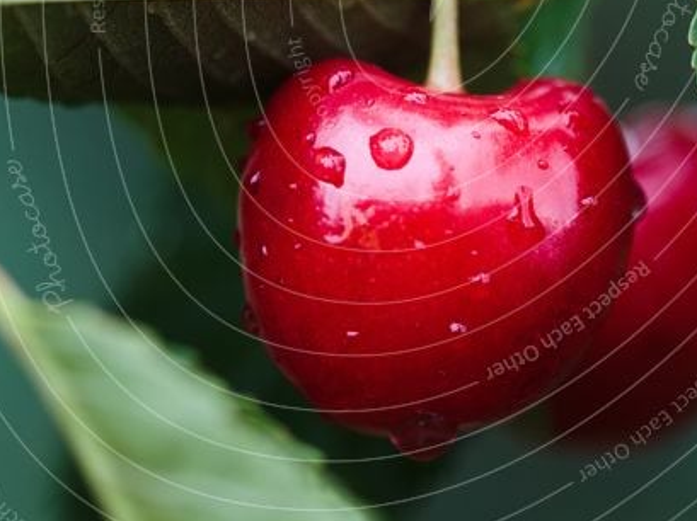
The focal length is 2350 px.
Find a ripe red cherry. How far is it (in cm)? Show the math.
Pixel: (430, 244)
Edges: (246, 285), (634, 200)
Span in pixels = sqrt((634 - 246)^2 + (285 - 200)^2) = 397 px
Physical span: about 2.2 cm
Depth = focal length * physical span / span in pixels = 2350 * 2.2 / 397 = 13.0 cm
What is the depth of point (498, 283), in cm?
13.0
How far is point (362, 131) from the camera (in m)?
0.13
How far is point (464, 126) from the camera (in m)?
0.13
